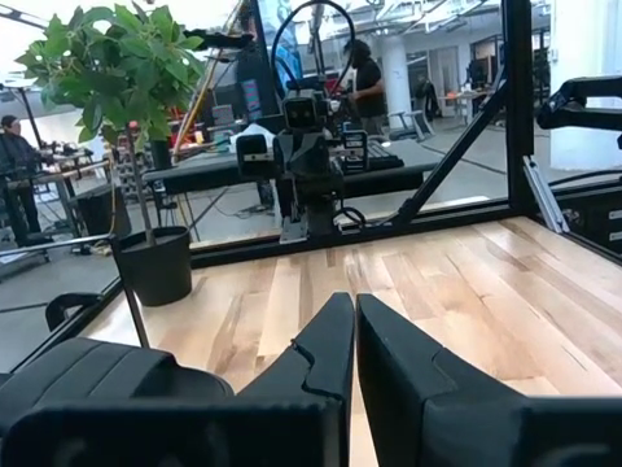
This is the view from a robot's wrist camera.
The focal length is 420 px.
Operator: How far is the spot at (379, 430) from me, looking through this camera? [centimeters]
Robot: 8.0 centimeters.
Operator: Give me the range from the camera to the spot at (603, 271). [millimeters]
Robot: 499 millimeters.
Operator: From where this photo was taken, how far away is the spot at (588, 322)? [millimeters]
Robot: 416 millimeters.
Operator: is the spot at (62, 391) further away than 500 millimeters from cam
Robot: Nope.
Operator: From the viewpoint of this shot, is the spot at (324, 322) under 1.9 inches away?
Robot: Nope.
